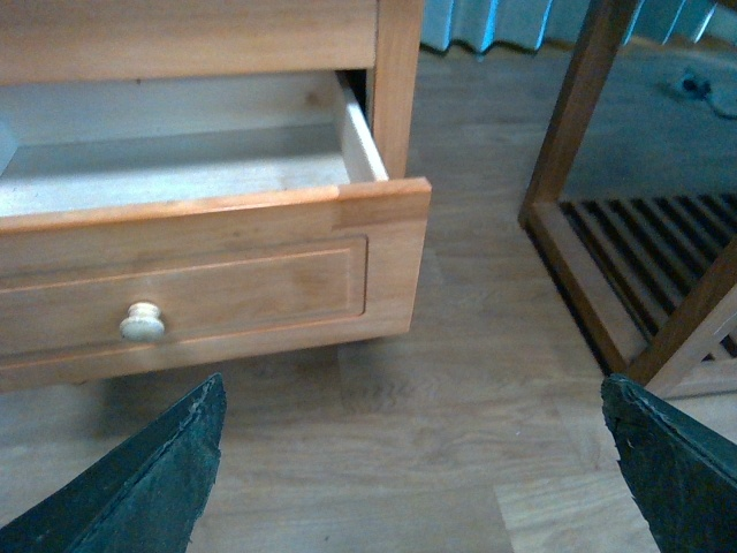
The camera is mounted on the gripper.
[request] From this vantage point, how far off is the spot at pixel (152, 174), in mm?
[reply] Depth: 451 millimeters.
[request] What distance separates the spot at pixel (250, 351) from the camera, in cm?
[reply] Roughly 35.0 centimeters.
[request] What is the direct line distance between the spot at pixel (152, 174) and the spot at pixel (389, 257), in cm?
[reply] Estimated: 28.6 centimeters.
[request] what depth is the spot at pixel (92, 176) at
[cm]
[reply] Around 44.5 centimeters.
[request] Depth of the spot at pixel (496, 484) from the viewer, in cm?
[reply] 55.8 centimeters from the camera.
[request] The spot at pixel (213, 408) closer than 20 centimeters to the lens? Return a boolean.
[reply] true
